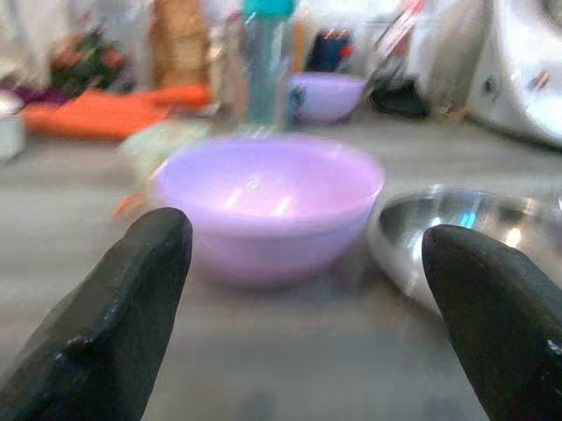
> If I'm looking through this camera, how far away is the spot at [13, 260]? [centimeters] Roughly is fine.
25 cm
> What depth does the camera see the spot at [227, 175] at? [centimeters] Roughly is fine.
28 cm
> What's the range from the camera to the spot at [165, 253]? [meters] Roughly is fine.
0.08 m
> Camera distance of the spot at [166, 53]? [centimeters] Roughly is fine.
64 cm
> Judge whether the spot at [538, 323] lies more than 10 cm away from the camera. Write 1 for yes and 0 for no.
0
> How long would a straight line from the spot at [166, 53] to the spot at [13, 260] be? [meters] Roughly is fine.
0.50 m
